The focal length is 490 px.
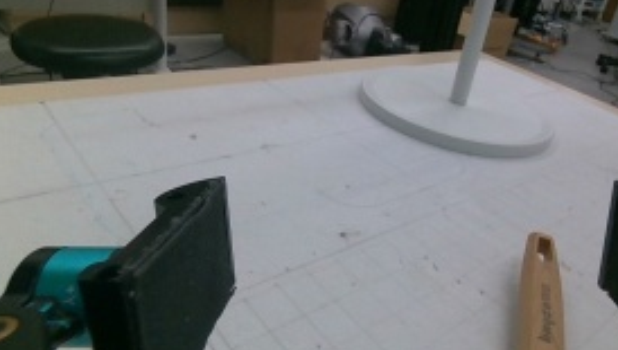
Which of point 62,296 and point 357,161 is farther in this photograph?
point 357,161

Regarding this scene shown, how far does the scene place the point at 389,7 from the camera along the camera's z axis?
3.34 m

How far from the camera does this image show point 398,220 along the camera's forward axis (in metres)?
0.33

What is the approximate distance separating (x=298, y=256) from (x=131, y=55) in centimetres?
101.9

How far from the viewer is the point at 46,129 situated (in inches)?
14.78

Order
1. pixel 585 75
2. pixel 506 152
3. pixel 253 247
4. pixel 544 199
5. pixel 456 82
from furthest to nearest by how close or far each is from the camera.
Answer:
pixel 585 75 → pixel 456 82 → pixel 506 152 → pixel 544 199 → pixel 253 247

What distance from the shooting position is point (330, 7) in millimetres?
2999

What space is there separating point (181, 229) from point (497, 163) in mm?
388

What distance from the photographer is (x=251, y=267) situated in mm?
271

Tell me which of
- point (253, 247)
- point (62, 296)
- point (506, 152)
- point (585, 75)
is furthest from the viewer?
point (585, 75)

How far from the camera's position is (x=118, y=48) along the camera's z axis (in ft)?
3.80

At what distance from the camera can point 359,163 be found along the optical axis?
38.8cm

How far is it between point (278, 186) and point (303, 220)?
4.2cm

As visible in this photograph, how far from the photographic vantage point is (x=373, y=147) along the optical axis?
415 mm

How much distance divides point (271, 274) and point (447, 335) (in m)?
0.10

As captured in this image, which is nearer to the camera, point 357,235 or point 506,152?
point 357,235

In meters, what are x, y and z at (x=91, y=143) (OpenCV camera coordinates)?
(-0.152, -0.022, 0.366)

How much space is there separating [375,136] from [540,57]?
3549 millimetres

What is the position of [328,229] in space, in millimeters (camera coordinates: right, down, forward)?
(13, 34, 309)

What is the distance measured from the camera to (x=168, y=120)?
0.41 m

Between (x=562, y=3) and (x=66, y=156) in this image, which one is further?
(x=562, y=3)

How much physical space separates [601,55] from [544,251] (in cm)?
385.9

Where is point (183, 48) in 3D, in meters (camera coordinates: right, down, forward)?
(-0.625, -0.641, 2.594)
